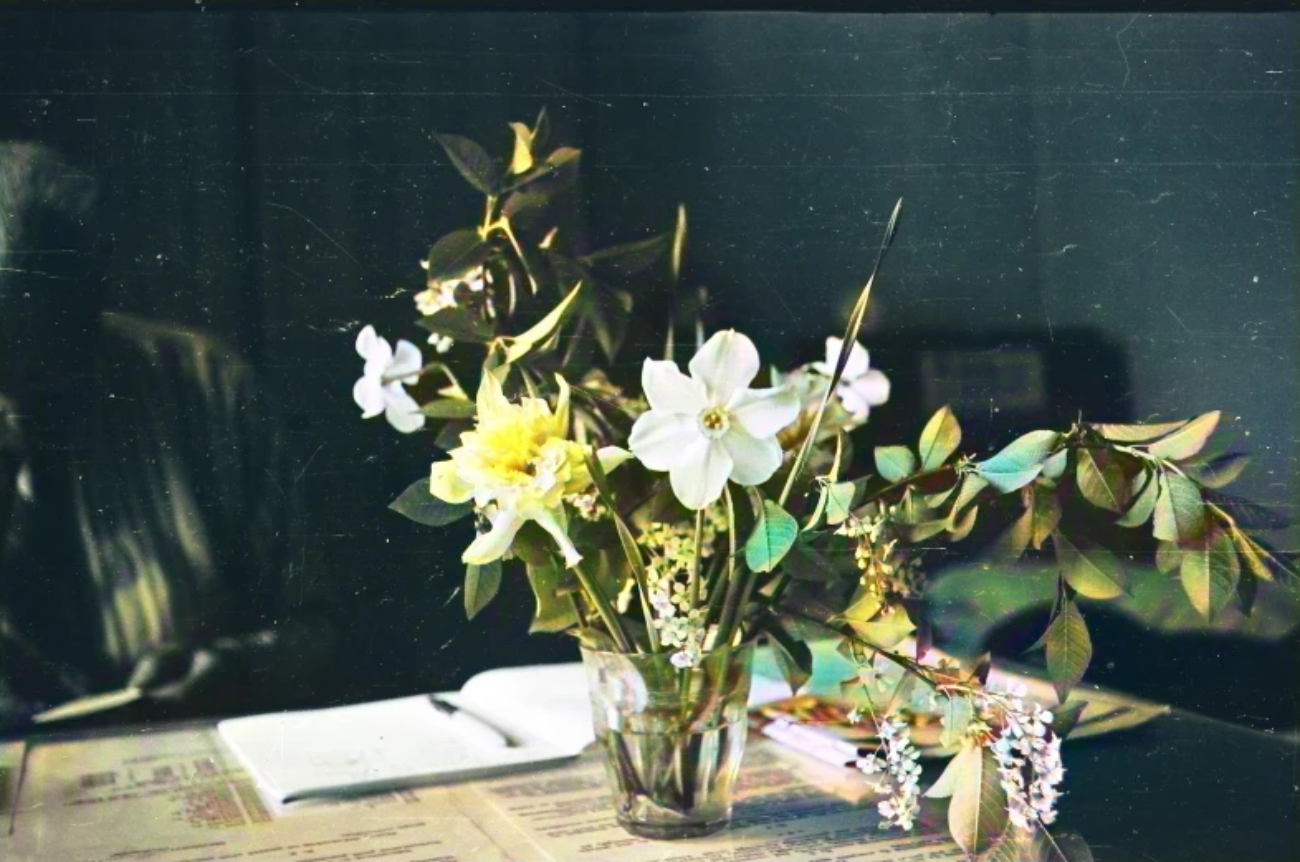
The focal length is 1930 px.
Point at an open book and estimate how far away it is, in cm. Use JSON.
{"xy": [425, 733], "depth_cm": 105.9}
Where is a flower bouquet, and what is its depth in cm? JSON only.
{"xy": [758, 510], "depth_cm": 93.8}
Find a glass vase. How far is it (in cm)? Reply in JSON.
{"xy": [670, 737], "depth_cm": 97.2}
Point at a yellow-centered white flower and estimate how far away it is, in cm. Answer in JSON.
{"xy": [518, 470], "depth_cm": 90.8}
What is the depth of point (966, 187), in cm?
107.6
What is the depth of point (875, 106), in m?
1.066
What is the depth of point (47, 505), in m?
1.036
